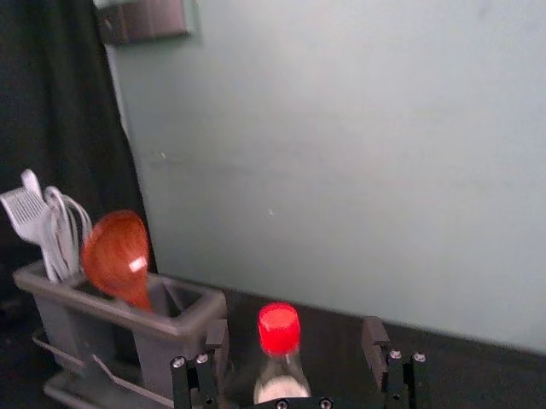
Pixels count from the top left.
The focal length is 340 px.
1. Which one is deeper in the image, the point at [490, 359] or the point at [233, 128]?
the point at [233, 128]
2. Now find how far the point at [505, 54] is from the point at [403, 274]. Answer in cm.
49.0 centimeters
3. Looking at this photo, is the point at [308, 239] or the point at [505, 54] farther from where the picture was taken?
the point at [308, 239]
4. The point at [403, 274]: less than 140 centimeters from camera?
yes
